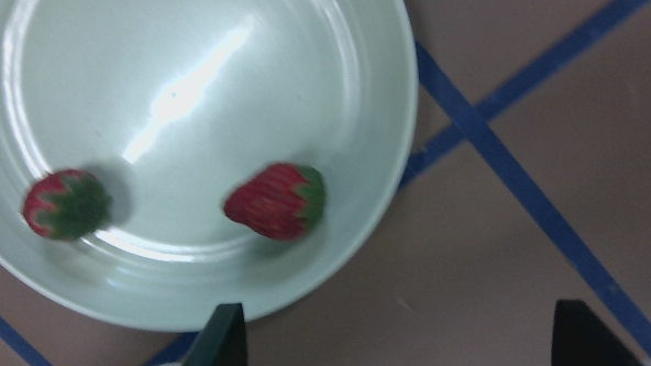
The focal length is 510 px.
How much further along its pointing direction must the tool tip go to reach the level of the plate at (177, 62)?
(A) 10.5 centimeters
(B) 16.6 centimeters
(C) 4.2 centimeters
(D) 6.7 centimeters
D
In the picture from the camera on the wrist, what's the up/down difference between the plate and the gripper's direction line?
(A) up: 8.0 centimeters
(B) down: 8.0 centimeters
A
Estimate the left/right move needed to align the gripper with the plate.
(A) right: 8.8 centimeters
(B) left: 8.8 centimeters
B
